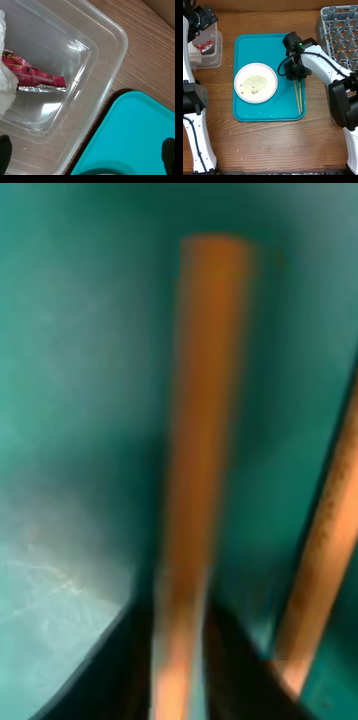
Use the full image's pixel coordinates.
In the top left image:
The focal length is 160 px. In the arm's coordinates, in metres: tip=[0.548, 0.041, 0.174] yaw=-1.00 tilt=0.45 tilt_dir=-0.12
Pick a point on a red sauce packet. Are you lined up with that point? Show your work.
Red sauce packet: pixel (31, 75)
Spot straight below the gripper: (55, 96)
Error right in the picture ~ -0.036 m
Error up in the picture ~ 0.036 m
Picture right, in the arm's axes = (cos(yaw), sin(yaw)) = (cos(-1.00), sin(-1.00)) = (0.540, -0.841)
Picture up, in the arm's axes = (-sin(yaw), cos(yaw)) = (0.841, 0.540)
Move = error right * picture right + error up * picture up = -0.036 * (0.540, -0.841) + 0.036 * (0.841, 0.540) = (0.011, 0.050) m
Target = tip + move = (0.548, 0.041) + (0.011, 0.050) = (0.559, 0.091) m
Distance to move = sqrt(0.011**2 + 0.050**2) = 0.051 m
Lined up (within 0.02 m)? 0.051 >= 0.02, so no
